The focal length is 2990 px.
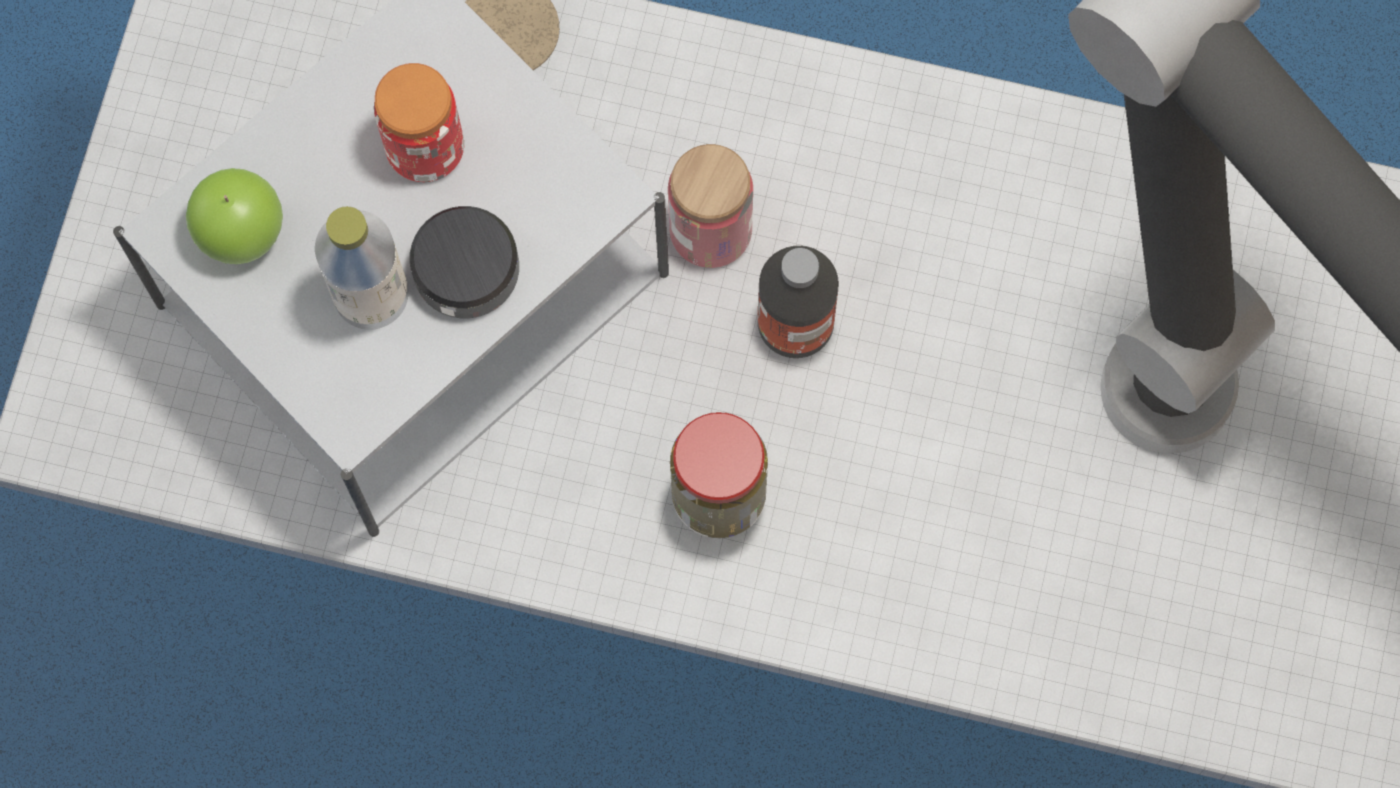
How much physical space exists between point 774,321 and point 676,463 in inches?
6.33

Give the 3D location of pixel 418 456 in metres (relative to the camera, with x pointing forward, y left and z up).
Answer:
(2.520, 0.238, -0.053)

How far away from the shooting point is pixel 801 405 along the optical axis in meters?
2.541

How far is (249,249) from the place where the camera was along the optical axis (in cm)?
233.3

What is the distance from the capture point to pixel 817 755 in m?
3.264

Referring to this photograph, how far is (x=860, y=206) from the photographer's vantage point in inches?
102.02

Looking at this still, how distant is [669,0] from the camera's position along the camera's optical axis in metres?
3.516

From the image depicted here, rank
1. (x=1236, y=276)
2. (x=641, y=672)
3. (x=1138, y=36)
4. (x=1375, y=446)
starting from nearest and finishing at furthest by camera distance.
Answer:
(x=1138, y=36) → (x=1236, y=276) → (x=1375, y=446) → (x=641, y=672)

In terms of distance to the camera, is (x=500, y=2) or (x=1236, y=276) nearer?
(x=1236, y=276)

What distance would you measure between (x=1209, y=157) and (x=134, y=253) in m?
0.885

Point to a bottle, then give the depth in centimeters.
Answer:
(361,268), 224.4 centimeters

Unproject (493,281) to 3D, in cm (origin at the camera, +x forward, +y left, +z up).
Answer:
(233.7, 16.2, 8.8)

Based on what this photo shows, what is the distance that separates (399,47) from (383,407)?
1.000 ft

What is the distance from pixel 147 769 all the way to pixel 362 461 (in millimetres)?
1052

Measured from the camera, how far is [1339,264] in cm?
197.3

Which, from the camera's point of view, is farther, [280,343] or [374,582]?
[374,582]

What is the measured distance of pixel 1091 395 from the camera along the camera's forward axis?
2.542 m

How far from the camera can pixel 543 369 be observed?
8.337 feet
